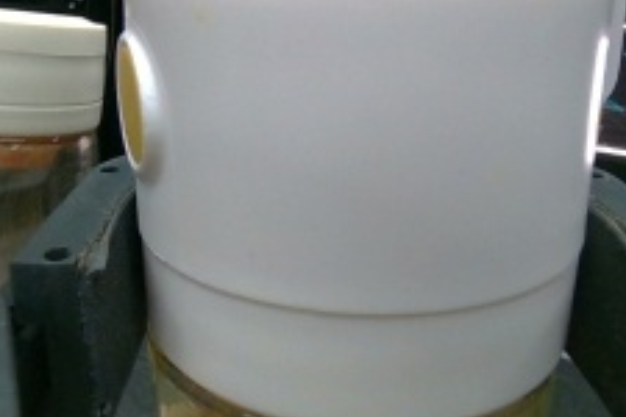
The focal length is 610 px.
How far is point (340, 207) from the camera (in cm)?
6.2
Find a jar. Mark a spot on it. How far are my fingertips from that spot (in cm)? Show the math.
Where the fingertips would meet: at (339, 185), depth ~ 11.2 cm
Jar: at (371, 207), depth ~ 6.1 cm
Ahead = object depth - fingertip depth = 6.1 - 11.2 = -5.1 cm
Right of the fingertips ~ -0.1 cm
Down from the fingertips ~ -0.1 cm
Total distance = sqrt(ahead**2 + right**2 + down**2) = sqrt((-5.1)**2 + (-0.1)**2 + (-0.1)**2) = 5.1 cm
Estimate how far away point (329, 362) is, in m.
0.067
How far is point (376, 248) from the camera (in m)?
0.063
